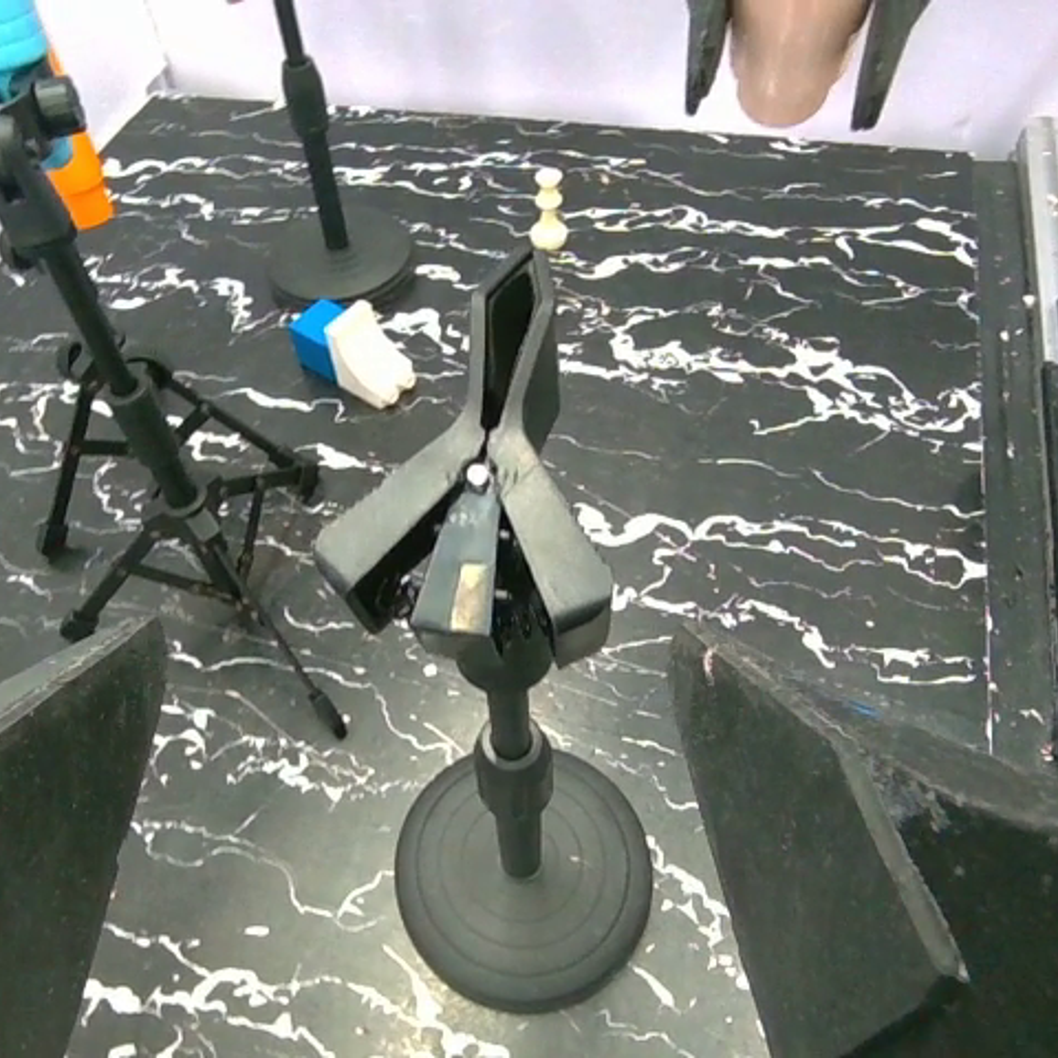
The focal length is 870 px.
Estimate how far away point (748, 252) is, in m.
0.590
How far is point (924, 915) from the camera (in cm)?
7.5
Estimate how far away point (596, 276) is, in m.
0.592
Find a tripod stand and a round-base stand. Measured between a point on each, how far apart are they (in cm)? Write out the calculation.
Tripod stand: pixel (9, 137), depth ≈ 25.0 cm
Round-base stand: pixel (534, 946), depth ≈ 35.0 cm
Difference across the image ≈ 32.9 cm
Depth difference = 35.0 − 25.0 = 10.0 cm
Straight-line distance = √(difference across the image² + depth difference²) = √(32.9² + 10.0²) = 34.4 cm
